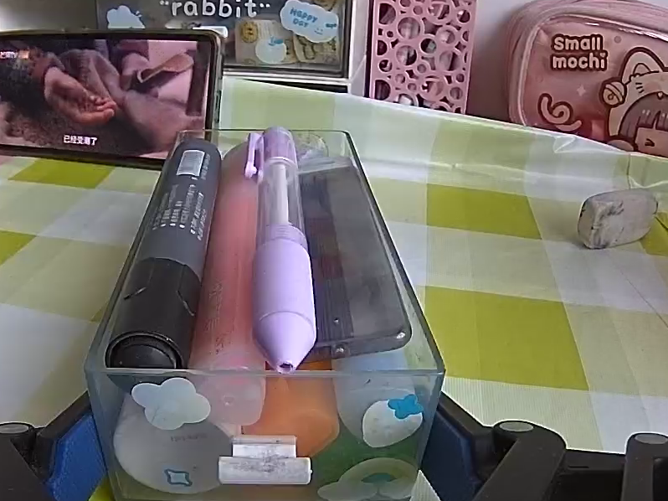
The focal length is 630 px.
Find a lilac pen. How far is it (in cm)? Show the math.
Pixel: (282, 256)
Edge pixels: (255, 251), (307, 248)
Size in pixels = √((307 − 255)² + (251 − 248)²) = 52 px
Physical size ≈ 1.2 cm
Depth = focal length × physical size / size in pixels = 630 × 1.2 / 52 = 14.5 cm
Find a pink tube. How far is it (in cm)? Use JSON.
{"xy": [228, 274], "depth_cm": 14.4}
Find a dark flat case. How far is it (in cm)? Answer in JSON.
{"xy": [349, 256], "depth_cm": 15.3}
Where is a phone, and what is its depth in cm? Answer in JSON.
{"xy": [101, 101], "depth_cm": 33.1}
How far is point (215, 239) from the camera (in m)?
0.162
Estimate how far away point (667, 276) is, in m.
0.236
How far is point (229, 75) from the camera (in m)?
0.327
